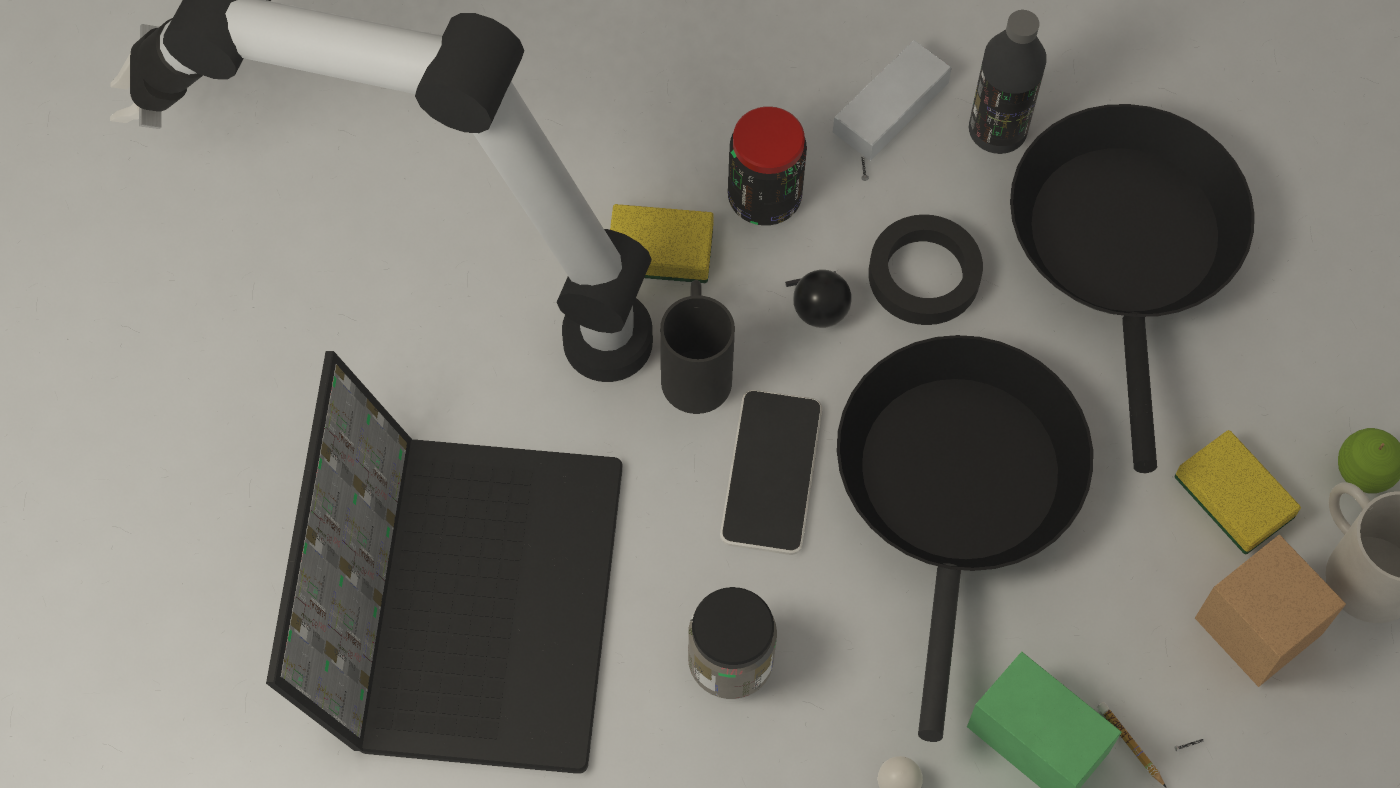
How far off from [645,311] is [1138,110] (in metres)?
0.541

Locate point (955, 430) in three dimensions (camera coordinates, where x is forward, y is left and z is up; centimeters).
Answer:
(220.2, -24.4, -3.5)

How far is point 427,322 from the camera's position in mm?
2250

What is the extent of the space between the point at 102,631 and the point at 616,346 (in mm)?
544

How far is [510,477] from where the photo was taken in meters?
2.167

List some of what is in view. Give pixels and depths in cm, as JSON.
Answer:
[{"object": "jar", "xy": [766, 166], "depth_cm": 219.6}, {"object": "sponge", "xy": [1237, 492], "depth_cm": 215.5}]

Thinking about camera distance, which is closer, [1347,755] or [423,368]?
[1347,755]

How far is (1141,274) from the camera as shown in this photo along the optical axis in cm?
227.5

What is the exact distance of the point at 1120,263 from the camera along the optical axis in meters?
2.280

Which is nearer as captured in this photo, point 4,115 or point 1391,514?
point 1391,514

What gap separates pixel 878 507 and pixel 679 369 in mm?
230

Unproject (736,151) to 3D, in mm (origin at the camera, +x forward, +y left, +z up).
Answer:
(2207, -35, 233)

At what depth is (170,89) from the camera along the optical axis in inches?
80.05

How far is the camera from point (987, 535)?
2157 mm

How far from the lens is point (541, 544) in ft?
7.021

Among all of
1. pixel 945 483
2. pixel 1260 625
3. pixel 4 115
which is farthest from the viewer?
pixel 4 115

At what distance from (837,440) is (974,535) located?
0.157m

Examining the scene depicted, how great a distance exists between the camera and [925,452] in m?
2.192
